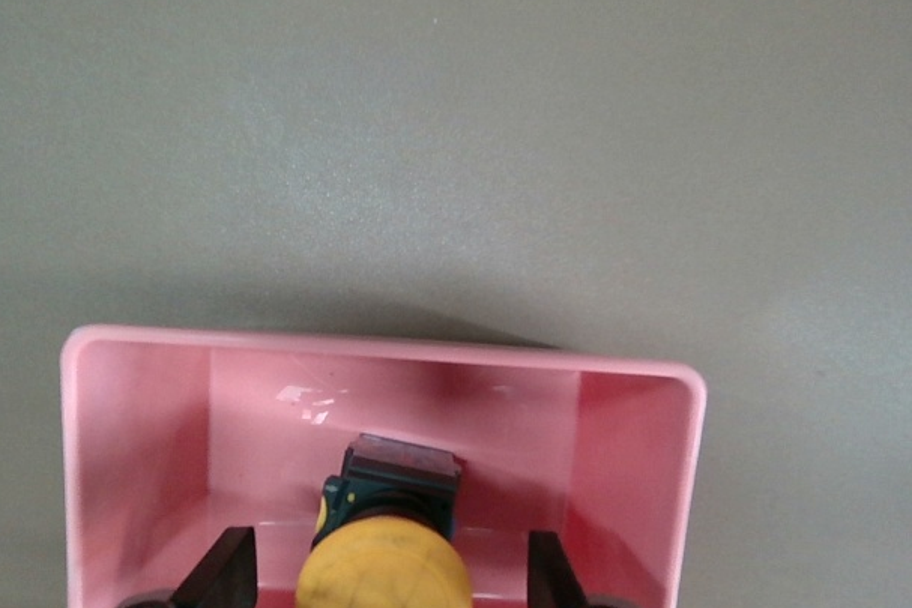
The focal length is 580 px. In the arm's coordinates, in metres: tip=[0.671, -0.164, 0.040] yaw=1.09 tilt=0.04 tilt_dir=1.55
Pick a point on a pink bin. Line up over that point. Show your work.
Pink bin: at (202, 431)
Going straight down, the gripper lands at: (396, 554)
Offset right in the image ≈ -0.065 m
Offset up in the image ≈ 0.028 m
Image right, in the arm's axes = (cos(yaw), sin(yaw)) = (cos(1.09), sin(1.09)) = (0.462, 0.887)
Image up, in the arm's axes = (-sin(yaw), cos(yaw)) = (-0.887, 0.462)
Move = offset right × image right + offset up × image up = -0.065 × (0.462, 0.887) + 0.028 × (-0.887, 0.462) = (-0.055, -0.045) m
New position = tip + move = (0.671, -0.164) + (-0.055, -0.045) = (0.616, -0.209) m
Distance to move = √((-0.055)² + (-0.045)²) = 0.071 m
Lined up already (within 0.02 m)? 0.071 ≥ 0.02, so no
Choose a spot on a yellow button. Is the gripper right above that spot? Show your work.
Yellow button: at (382, 599)
Going straight down, the gripper lands at: (396, 554)
Offset right in the image ≈ -0.002 m
Offset up in the image ≈ 0.009 m (measured in the arm's xy plane; from this camera angle, the point appears below the landing spot)
Image right, in the arm's axes = (cos(yaw), sin(yaw)) = (cos(1.09), sin(1.09)) = (0.462, 0.887)
Image up, in the arm's axes = (-sin(yaw), cos(yaw)) = (-0.887, 0.462)
Move = offset right × image right + offset up × image up = -0.002 × (0.462, 0.887) + 0.009 × (-0.887, 0.462) = (-0.009, 0.002) m
New position = tip + move = (0.671, -0.164) + (-0.009, 0.002) = (0.662, -0.162) m
Distance to move = √((-0.009)² + 0.002²) = 0.009 m
Lined up (within 0.02 m)? 0.009 < 0.02, so yes
